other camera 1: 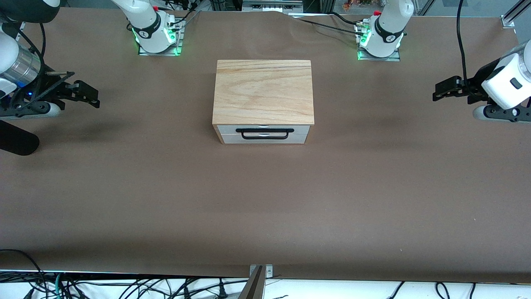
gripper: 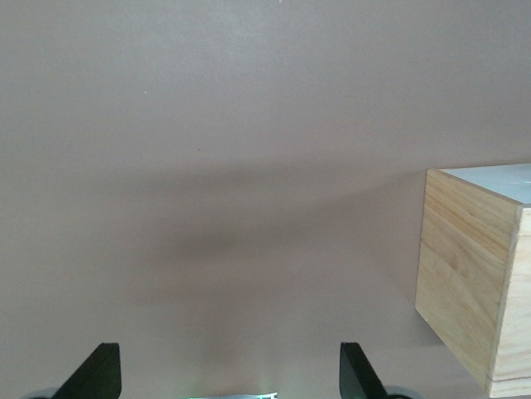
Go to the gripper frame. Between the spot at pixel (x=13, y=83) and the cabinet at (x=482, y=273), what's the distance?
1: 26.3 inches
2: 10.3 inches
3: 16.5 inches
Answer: 1: 26.3 inches
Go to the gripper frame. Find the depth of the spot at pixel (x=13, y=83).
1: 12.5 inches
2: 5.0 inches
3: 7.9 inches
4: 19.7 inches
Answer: 4: 19.7 inches
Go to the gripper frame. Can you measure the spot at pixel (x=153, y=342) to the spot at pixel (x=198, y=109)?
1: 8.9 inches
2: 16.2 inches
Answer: 2: 16.2 inches
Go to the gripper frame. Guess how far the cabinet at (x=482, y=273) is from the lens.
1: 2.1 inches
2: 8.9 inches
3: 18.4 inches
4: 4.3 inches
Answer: 3: 18.4 inches
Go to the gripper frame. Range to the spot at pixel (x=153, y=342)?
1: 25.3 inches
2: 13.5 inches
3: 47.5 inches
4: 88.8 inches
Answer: 1: 25.3 inches
